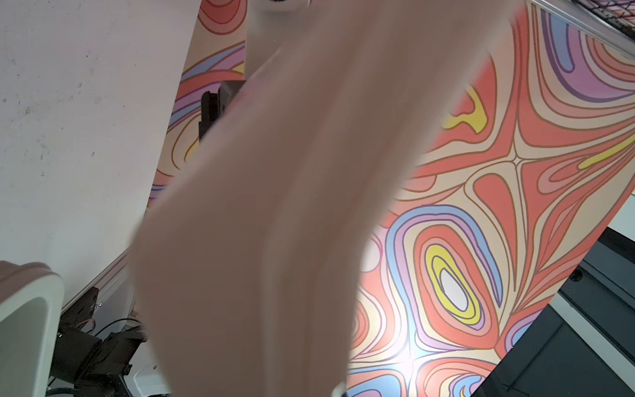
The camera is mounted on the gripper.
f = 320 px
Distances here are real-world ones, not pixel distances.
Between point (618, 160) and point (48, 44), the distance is ninety-four centimetres.
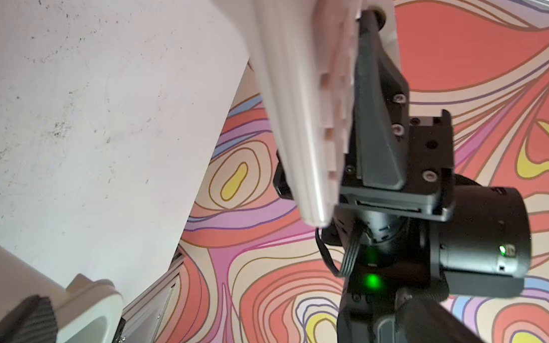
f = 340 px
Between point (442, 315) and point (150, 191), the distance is forty-five centimetres.
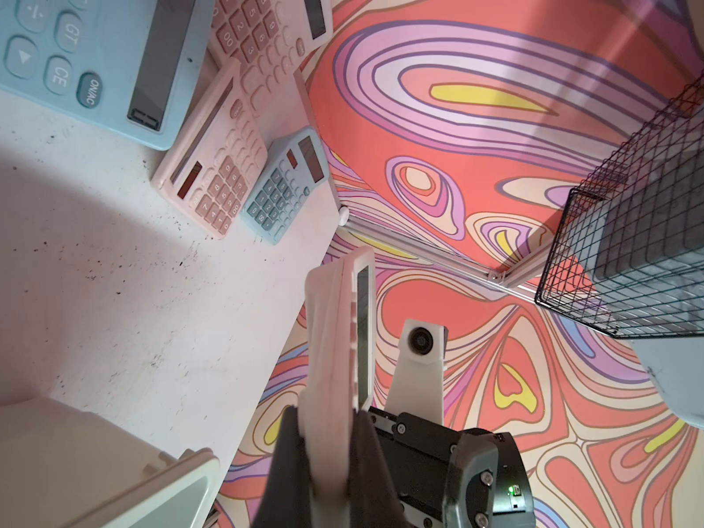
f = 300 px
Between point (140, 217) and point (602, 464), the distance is ninety-one centimetres.
